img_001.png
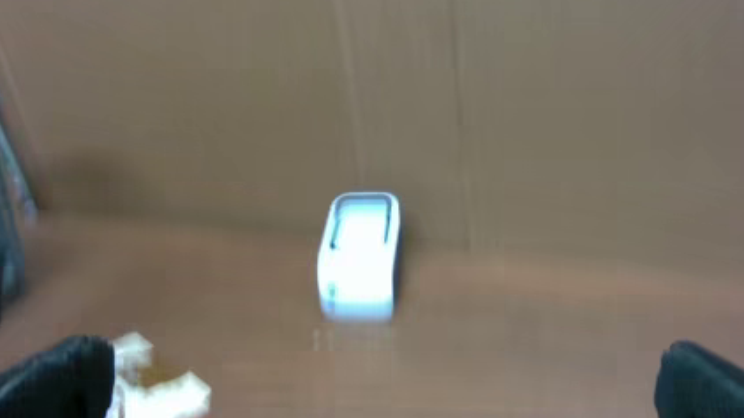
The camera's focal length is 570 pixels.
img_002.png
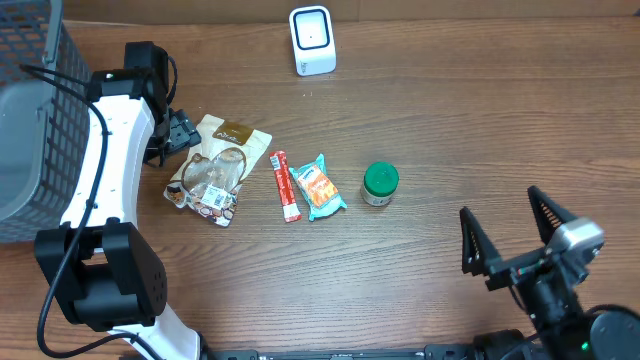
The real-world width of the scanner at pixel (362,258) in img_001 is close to 10 cm.
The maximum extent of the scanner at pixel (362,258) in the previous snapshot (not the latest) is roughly 16 cm.
